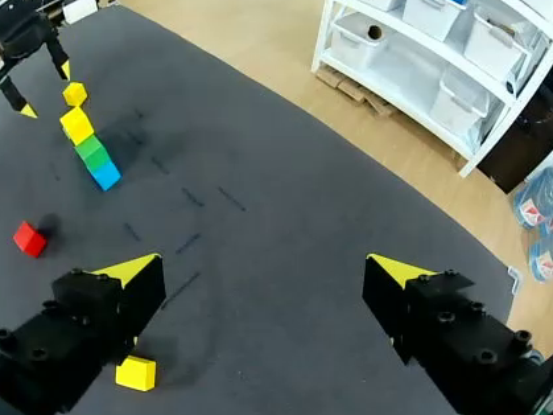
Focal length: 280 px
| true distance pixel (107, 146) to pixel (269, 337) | 332 millimeters |
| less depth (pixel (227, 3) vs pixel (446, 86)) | Pixel (446, 86) |
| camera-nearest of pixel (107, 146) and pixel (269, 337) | Pixel (269, 337) |
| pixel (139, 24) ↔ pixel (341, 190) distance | 611 millimeters |
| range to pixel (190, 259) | 290 millimeters |
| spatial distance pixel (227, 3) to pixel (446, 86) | 1955 millimeters |
